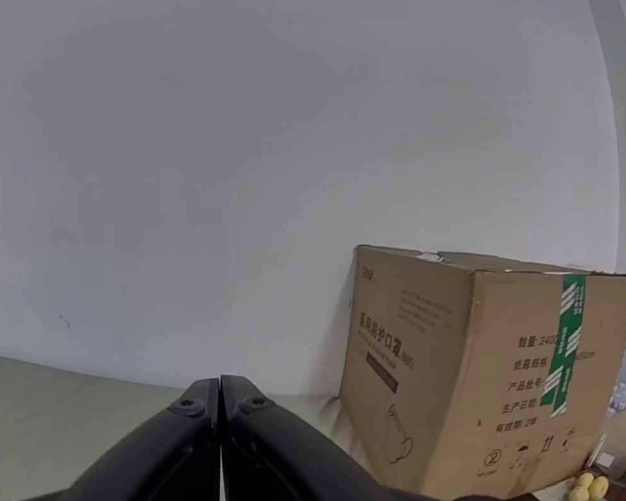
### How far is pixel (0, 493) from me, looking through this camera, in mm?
386

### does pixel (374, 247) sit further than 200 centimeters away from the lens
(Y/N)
N.

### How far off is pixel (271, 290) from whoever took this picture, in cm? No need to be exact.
110

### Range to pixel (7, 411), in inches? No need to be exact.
25

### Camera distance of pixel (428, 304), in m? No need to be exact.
0.69

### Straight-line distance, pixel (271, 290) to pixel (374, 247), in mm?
334

